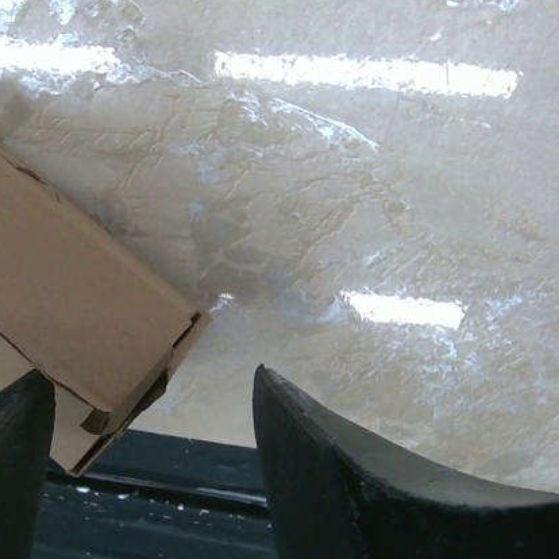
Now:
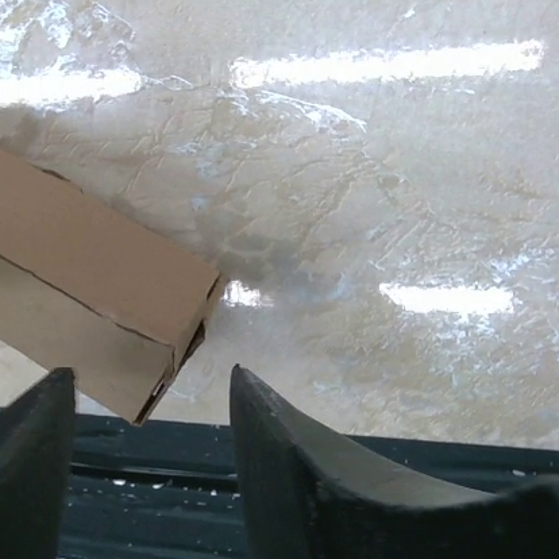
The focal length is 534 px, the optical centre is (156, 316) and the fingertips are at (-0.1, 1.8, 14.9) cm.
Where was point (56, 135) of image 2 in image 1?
[48, 119]
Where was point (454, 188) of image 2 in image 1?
[458, 221]
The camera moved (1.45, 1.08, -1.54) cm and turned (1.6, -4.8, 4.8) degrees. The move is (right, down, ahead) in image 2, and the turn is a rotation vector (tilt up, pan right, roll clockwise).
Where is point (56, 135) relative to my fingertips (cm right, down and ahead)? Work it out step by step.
Match in image 1: (48, 119)
Lens distortion: small
Without the rotation = (48, 119) rotated by (-1.6, 4.8, -4.8) degrees = (80, 146)
Disparity in x = 80 - 56 = 24 px
Pixels from centre = 80 - 156 = -76 px
Depth = (focal length * move right - pixels from centre * move ahead) / disparity = (534 * 1.45 - (-76) * (-1.54)) / 24 = (774.3 - 117.04) / 24 = 657.26 / 24 = 27.4 cm
Right of the camera = (x - centre x) * depth / focal length = (56 - 156) * 27.4 / 534 = -5.1 cm
Down from the camera = (y - centre y) * depth / focal length = (135 - 316) * 27.4 / 534 = -9.3 cm
From the fingertips = (right, down, depth) - fingertips = (-5.1, -9.3, 27.4) - (-0.1, 1.8, 14.9) = (-5.0, -11.1, 12.5) cm
Between the fingers? no
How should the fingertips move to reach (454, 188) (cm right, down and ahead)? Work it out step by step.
Match in image 1: (458, 221)
Lens distortion: small
Without the rotation = (458, 221) rotated by (-1.6, 4.8, -4.8) degrees = (509, 204)
Disparity in x = 509 - 454 = 55 px
Pixels from centre = 509 - 156 = 353 px
Depth = (focal length * move right - pixels from centre * move ahead) / disparity = (534 * 1.45 - 353 * (-1.54)) / 55 = (774.3 - (-543.62)) / 55 = 1317.92 / 55 = 24.0 cm
Right of the camera ≈ 13.6 cm
Down from the camera ≈ -5.8 cm
From the fingertips = (right, down, depth) - fingertips = (13.6, -5.8, 24.0) - (-0.1, 1.8, 14.9) = (13.7, -7.6, 9.1) cm
Between the fingers? no
